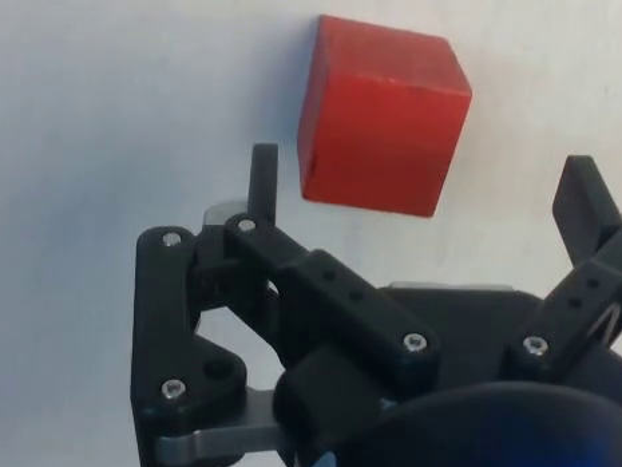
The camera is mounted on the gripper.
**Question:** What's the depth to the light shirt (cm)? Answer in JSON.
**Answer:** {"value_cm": null}

**Question:** depth of the cube
I need it in cm. Answer in JSON.
**Answer:** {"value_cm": 26.9}

